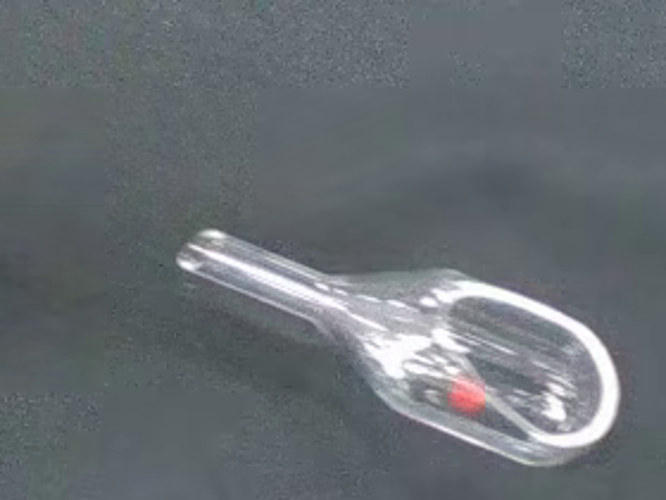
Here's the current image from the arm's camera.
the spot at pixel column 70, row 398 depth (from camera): 13.1 in.
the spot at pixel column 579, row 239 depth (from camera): 14.6 in.
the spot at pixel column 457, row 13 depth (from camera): 16.1 in.
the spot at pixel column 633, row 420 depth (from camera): 13.5 in.
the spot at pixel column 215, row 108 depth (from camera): 15.1 in.
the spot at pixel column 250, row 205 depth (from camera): 14.5 in.
